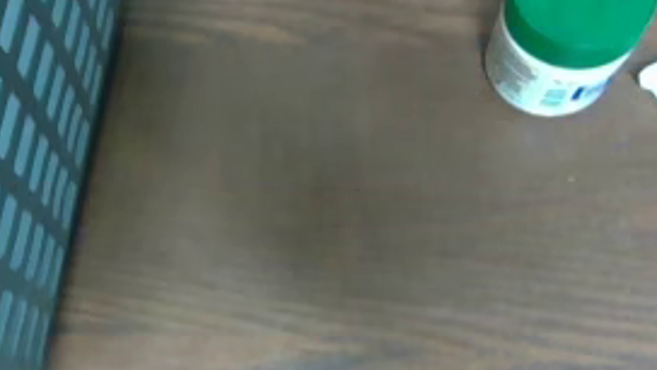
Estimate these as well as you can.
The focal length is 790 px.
<question>Is the spot at pixel (443, 250) less than 67 centimetres from the camera? Return a boolean.</question>
<answer>true</answer>
<question>How far off is the spot at pixel (213, 158) from whoever took this picture, in centimetres? Tell me briefly.</question>
<answer>I'd say 47 centimetres.</answer>
<question>Between the spot at pixel (167, 71) and the spot at pixel (213, 158), what's the distance, in centimetres? Tell me briefly.</question>
<answer>That's roughly 7 centimetres.</answer>
<question>Say the depth of the spot at pixel (97, 310). Measure in centimetres. Tell me briefly.</question>
<answer>44 centimetres or so.</answer>
<question>Tell which is farther away: the spot at pixel (648, 122) or the spot at pixel (15, 264). Tell me briefly.</question>
<answer>I think the spot at pixel (648, 122).</answer>
<question>Between the spot at pixel (655, 180) and the spot at pixel (648, 122), how far is it, in centimetres? Tell me briefly.</question>
<answer>Approximately 3 centimetres.</answer>
<question>how far away is the spot at pixel (655, 180) from the camera in this shot
Measure in centimetres. Tell me briefly.</question>
<answer>Around 46 centimetres.</answer>
